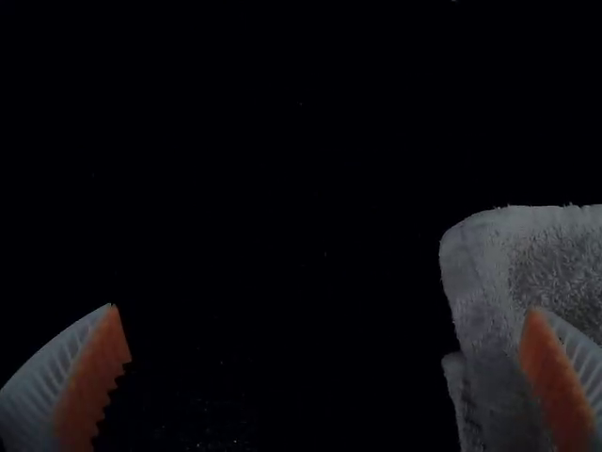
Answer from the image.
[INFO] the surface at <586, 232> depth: 15.2 cm
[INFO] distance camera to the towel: 14.4 cm
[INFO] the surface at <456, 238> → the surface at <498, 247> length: 1.3 cm
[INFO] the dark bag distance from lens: Can't see any dark bag
